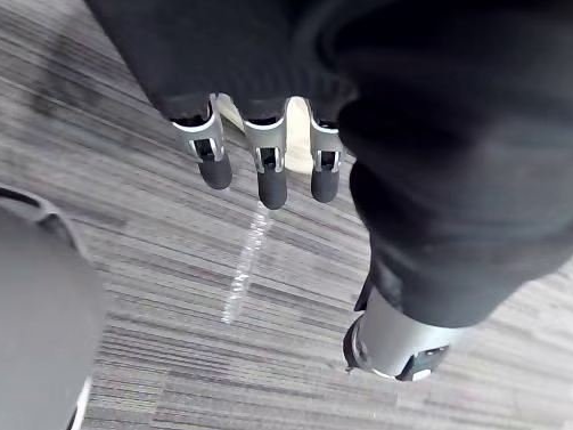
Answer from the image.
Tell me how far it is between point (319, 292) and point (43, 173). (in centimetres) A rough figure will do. 42 cm
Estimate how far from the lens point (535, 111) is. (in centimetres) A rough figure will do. 4 cm
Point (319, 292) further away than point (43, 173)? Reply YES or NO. YES
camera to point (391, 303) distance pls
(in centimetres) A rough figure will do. 8 cm
